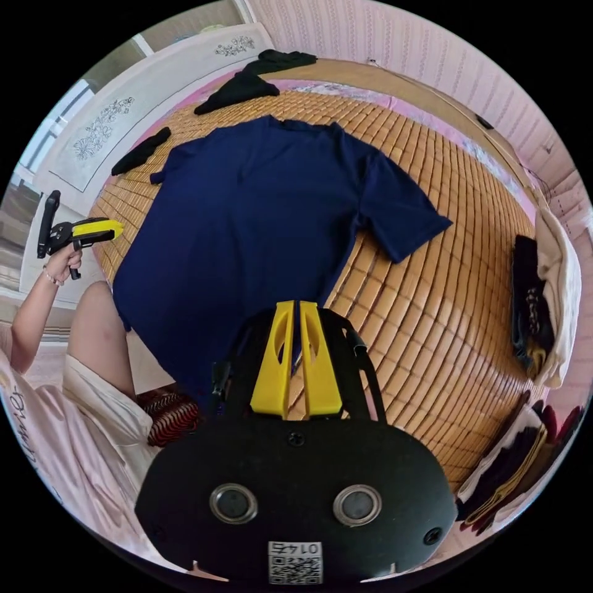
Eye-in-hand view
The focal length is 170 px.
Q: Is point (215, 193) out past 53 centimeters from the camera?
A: no
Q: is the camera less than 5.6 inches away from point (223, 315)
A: no
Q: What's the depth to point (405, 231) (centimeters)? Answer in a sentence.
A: Along the camera's viewing axis, point (405, 231) is 21.3 centimeters out.
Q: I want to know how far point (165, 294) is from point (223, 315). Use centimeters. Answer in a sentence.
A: A straight line from point (165, 294) to point (223, 315) would be 12.5 centimeters long.
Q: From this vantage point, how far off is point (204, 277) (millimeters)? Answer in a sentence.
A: Looking through the camera, point (204, 277) is about 234 millimeters away.
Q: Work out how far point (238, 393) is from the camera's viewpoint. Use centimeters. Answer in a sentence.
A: From where the picture was taken, point (238, 393) is about 6.1 centimeters away.
